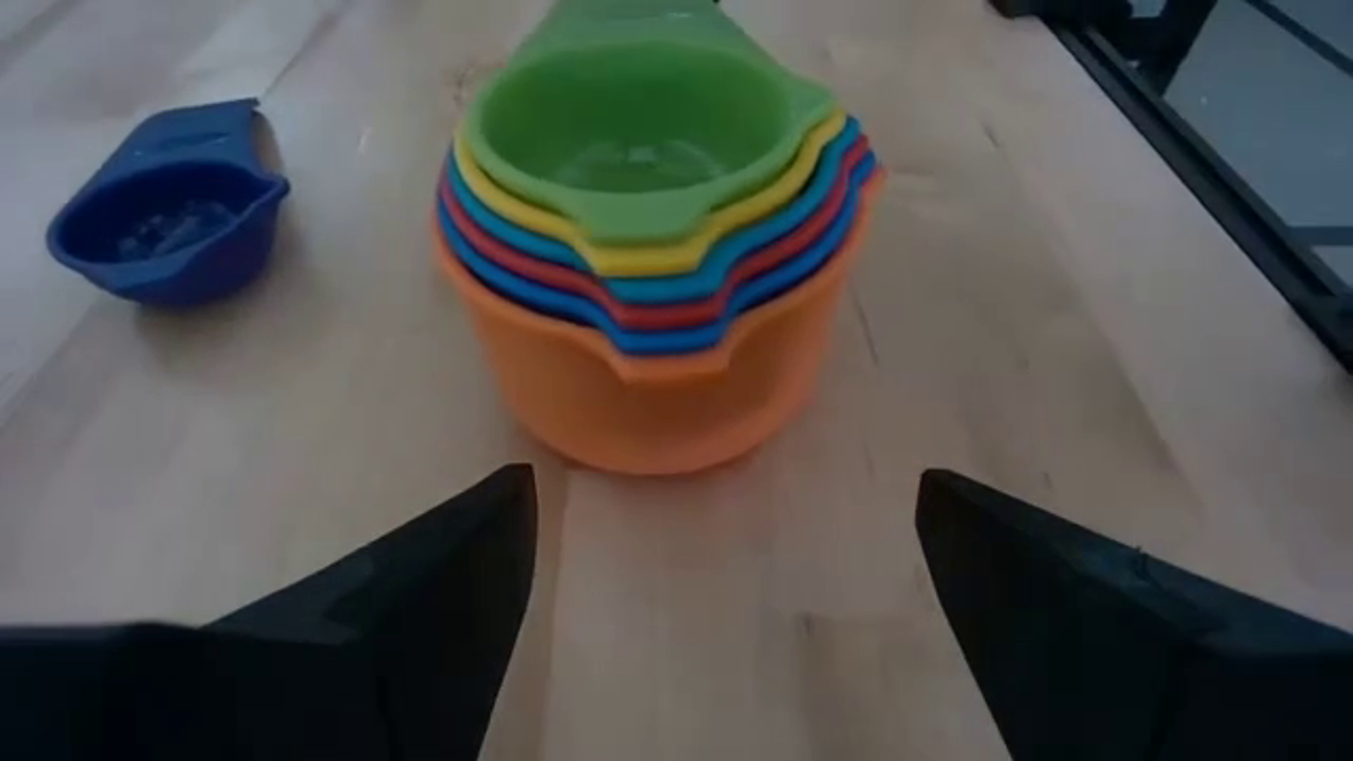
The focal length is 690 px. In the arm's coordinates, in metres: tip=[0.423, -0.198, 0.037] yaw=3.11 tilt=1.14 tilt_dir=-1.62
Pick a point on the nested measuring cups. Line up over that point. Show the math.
Nested measuring cups: at (643, 252)
Where the gripper would land: (729, 608)
Offset right in the image: about -0.017 m
Offset up in the image: about 0.022 m
Image right, in the arm's axes = (cos(yaw), sin(yaw)) = (cos(3.11), sin(3.11)) = (-1.000, 0.032)
Image up, in the arm's axes = (-sin(yaw), cos(yaw)) = (-0.032, -1.000)
Move = offset right * image right + offset up * image up = -0.017 * (-1.000, 0.032) + 0.022 * (-0.032, -1.000) = (0.016, -0.023) m
New position = tip + move = (0.423, -0.198) + (0.016, -0.023) = (0.439, -0.221) m
Distance to move = sqrt(0.016^2 + (-0.023)^2) = 0.028 m
Lined up to begin with (within 0.02 m)? 0.028 >= 0.02, so no
